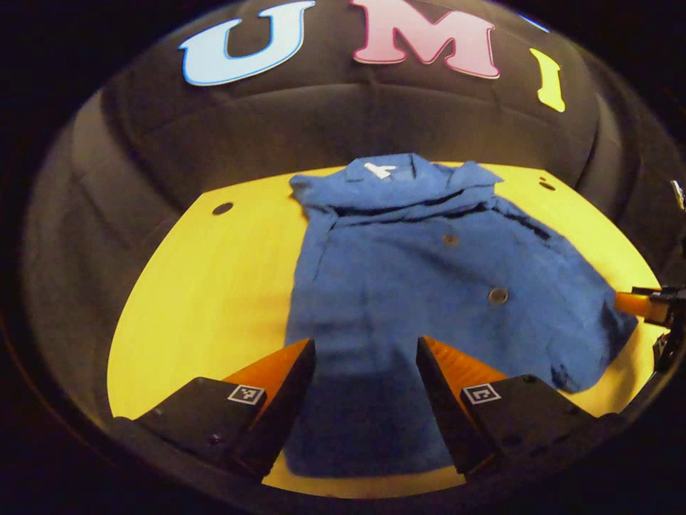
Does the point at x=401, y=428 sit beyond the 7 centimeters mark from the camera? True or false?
true
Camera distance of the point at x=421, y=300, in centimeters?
approx. 22.2 centimeters
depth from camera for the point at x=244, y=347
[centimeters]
approx. 21.2 centimeters
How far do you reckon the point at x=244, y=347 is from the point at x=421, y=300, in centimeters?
approx. 19.8 centimeters
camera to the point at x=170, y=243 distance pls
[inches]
approx. 15.7 inches
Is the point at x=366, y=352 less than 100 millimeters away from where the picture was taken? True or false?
false
